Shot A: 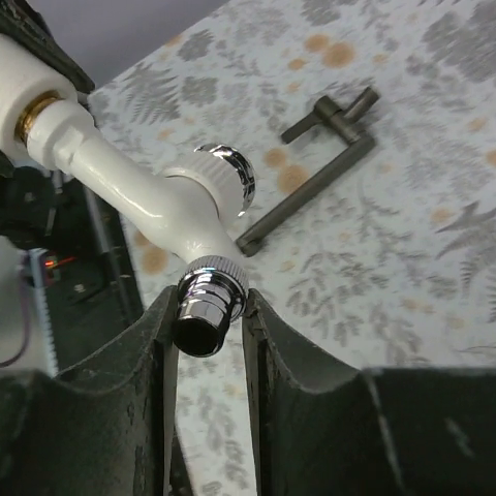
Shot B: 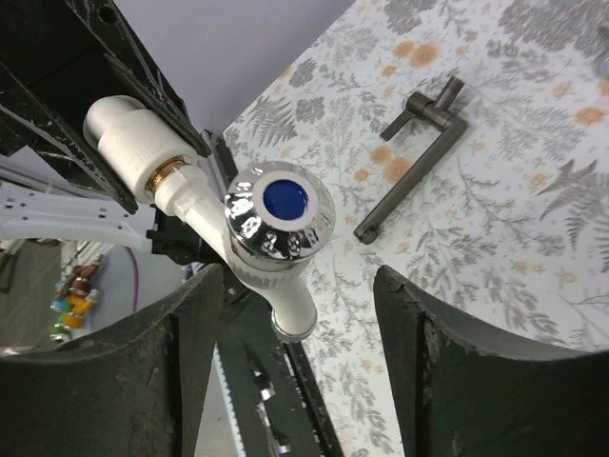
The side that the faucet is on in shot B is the right.
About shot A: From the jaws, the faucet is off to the left as seen in the photo.
